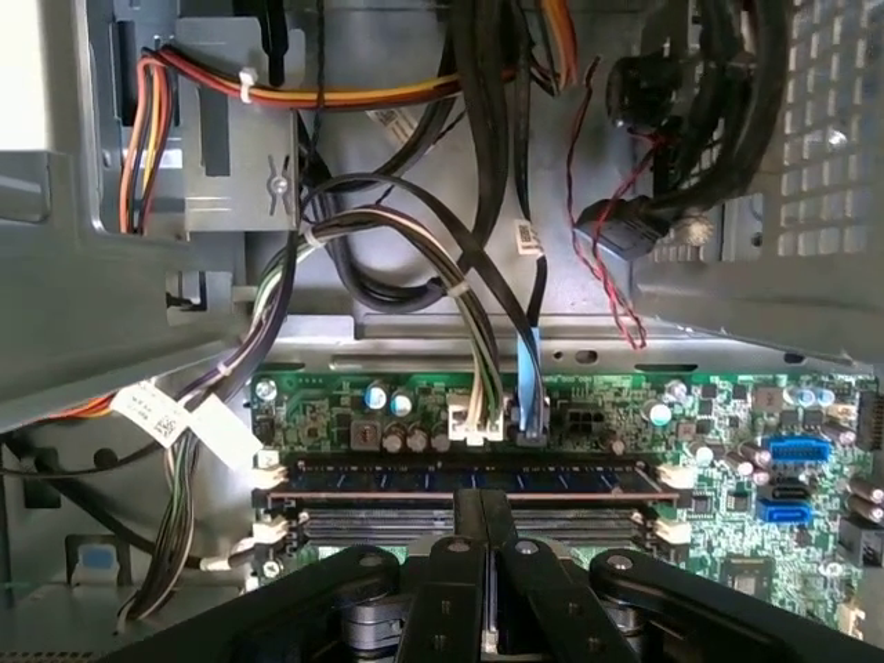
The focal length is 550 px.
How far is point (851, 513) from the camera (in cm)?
21.4
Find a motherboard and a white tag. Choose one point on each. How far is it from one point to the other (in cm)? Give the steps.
Motherboard: at (732, 477), depth: about 21.3 cm
White tag: at (142, 404), depth: about 17.8 cm
Offset in the image plane: about 21.5 cm
Depth offset = 21.3 - 17.8 = 3.5 cm
Distance = sqrt(offset in the image plane^2 + depth offset^2) = sqrt(21.5^2 + 3.5^2) = 21.8 cm
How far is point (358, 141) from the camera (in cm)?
20.9
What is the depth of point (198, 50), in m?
0.15
